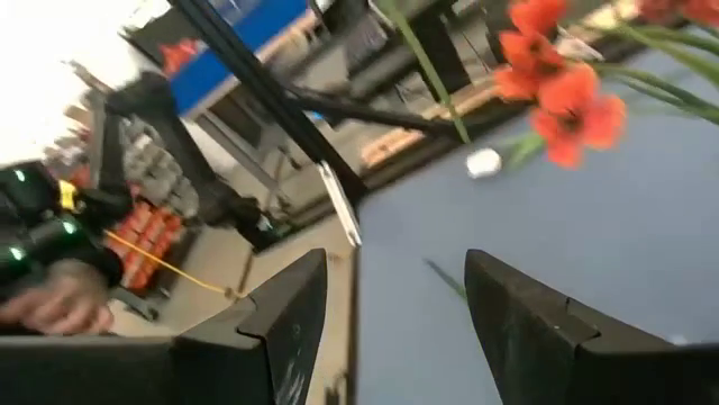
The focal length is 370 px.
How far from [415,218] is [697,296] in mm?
341

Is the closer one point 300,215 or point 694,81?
point 694,81

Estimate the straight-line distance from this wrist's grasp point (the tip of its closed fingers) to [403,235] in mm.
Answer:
455

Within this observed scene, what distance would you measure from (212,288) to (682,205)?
9.347 feet

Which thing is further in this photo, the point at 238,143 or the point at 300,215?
the point at 238,143

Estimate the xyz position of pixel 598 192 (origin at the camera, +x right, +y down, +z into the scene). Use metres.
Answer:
(0.266, -0.014, 0.410)

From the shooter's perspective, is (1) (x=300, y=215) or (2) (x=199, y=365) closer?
(2) (x=199, y=365)

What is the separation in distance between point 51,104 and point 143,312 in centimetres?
215.8

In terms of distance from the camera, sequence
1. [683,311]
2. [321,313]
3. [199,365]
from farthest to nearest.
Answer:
[683,311] > [321,313] > [199,365]

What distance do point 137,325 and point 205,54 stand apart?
7.524 ft

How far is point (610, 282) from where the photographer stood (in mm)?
339

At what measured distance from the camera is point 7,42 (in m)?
3.13

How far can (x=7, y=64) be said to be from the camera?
124.93 inches

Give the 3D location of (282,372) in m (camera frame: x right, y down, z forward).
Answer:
(-0.015, 0.031, 0.067)

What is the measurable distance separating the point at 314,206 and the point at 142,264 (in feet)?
10.10

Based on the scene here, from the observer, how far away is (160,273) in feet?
10.61

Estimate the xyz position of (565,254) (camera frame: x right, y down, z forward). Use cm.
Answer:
(21.4, 5.3, 38.4)

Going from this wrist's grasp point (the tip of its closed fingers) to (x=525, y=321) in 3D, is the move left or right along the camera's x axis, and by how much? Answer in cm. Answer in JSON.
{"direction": "right", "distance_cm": 2.2}

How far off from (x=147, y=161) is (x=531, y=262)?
411.5cm

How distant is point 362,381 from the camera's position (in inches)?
16.84

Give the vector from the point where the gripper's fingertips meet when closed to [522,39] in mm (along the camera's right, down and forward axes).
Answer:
(59, -90, 48)

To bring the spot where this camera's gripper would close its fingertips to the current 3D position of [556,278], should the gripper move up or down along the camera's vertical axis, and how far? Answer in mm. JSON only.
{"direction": "down", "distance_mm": 57}

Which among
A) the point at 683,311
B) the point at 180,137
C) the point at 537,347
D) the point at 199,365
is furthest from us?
the point at 180,137

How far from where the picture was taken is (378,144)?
2.565ft

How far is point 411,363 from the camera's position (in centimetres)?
40.6

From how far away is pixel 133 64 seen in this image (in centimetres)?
341.8

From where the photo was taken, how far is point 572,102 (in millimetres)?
137
